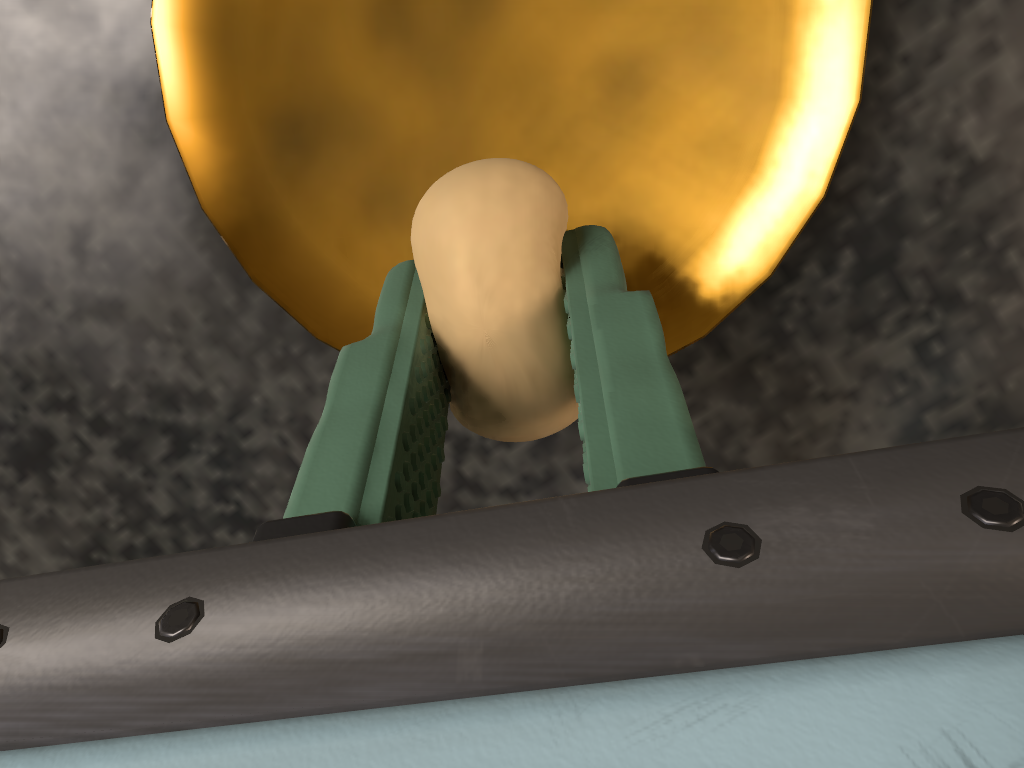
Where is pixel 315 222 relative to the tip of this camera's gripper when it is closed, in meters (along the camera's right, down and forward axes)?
(-0.052, -0.022, 0.040)

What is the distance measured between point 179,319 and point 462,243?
0.397 ft

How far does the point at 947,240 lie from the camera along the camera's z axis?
0.183 m

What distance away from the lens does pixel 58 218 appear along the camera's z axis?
198mm

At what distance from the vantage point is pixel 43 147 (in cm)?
19.2

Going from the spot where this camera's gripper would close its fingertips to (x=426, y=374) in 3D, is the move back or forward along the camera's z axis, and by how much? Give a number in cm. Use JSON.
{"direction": "back", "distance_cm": 3.0}

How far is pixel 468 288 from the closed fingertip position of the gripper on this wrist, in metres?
0.030

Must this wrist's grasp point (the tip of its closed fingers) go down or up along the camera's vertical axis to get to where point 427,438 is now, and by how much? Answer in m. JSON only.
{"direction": "down", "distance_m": 0.030}

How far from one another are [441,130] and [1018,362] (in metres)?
0.167

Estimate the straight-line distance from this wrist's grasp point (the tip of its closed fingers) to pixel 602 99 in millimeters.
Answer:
61

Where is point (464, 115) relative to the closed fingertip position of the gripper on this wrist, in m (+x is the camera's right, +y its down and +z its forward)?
(-0.011, -0.047, 0.029)

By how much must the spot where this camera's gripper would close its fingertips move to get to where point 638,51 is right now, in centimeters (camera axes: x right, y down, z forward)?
(3.2, -6.0, 2.1)

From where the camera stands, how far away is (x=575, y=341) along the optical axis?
111 millimetres

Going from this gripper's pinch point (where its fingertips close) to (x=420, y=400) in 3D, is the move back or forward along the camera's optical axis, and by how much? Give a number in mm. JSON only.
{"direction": "back", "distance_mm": 37}

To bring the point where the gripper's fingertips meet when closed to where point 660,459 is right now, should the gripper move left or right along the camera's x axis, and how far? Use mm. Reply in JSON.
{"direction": "right", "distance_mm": 19}

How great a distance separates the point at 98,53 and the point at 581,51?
12.6 centimetres

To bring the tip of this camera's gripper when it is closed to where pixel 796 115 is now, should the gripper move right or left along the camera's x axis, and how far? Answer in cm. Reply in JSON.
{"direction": "right", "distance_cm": 7.1}

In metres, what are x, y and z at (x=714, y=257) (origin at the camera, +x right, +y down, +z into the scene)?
(0.053, -0.033, 0.184)

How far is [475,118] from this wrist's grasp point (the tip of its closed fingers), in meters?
0.055

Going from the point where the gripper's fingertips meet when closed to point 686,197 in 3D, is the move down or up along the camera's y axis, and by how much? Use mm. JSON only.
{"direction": "up", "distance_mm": 27}
